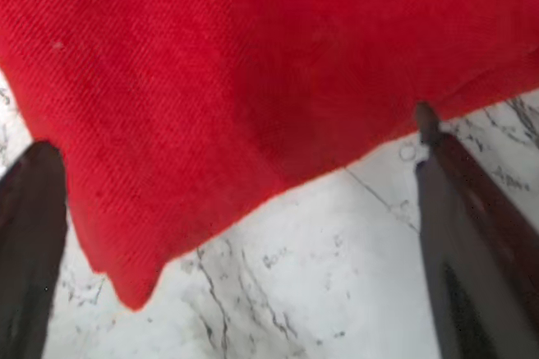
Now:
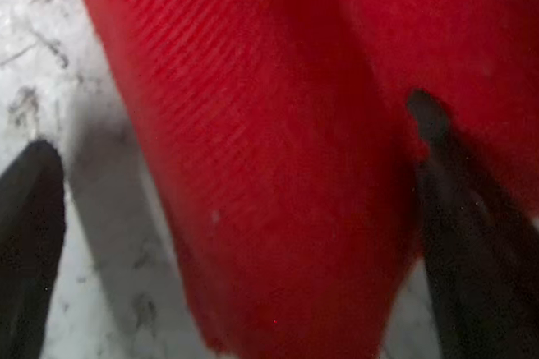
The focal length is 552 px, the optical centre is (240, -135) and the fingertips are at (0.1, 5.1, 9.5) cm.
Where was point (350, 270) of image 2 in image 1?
[158, 224]
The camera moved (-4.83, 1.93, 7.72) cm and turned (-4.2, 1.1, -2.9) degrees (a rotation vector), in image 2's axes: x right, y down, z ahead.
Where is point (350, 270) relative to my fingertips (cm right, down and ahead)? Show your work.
Same point in image 1: (158, 224)
Lens distortion: small
Corrected for the turn = (158, 224) rotated by (4.2, -1.1, 2.9) degrees = (135, 165)
Disparity in x = 135 - 350 = -215 px
Pixels from centre = 135 - 240 = -105 px
Depth = (focal length × move right - pixels from centre × move ahead) / disparity = (552 × (-4.83) - (-105) × 7.72) / (-215) = (-2666.16 - (-810.6)) / (-215) = -1855.56 / (-215) = 8.6 cm
Right of the camera ≈ 1.7 cm
Down from the camera ≈ 5.9 cm
From the fingertips = (right, down, depth) - fingertips = (1.7, 5.9, 8.6) - (0.1, 5.1, 9.5) = (1.6, 0.8, -0.9) cm
Between the fingers? yes
